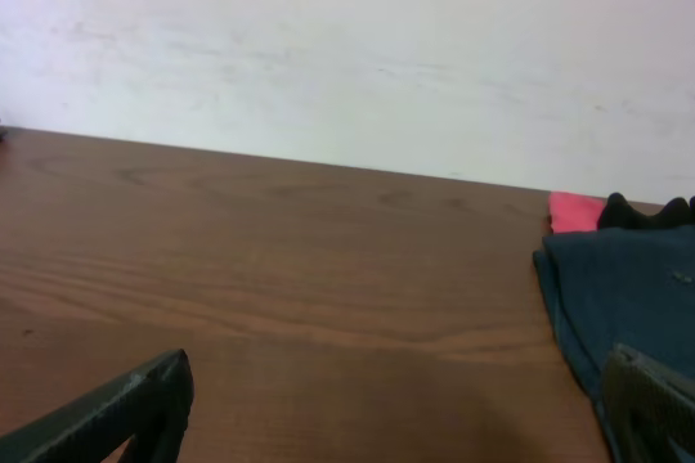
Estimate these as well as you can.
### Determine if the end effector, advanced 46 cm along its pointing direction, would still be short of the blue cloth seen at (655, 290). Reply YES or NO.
NO

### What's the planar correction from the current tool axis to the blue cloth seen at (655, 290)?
Right by 0.223 m, down by 0.122 m

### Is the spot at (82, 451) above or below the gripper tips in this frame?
Below

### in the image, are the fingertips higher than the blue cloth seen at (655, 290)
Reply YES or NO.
NO

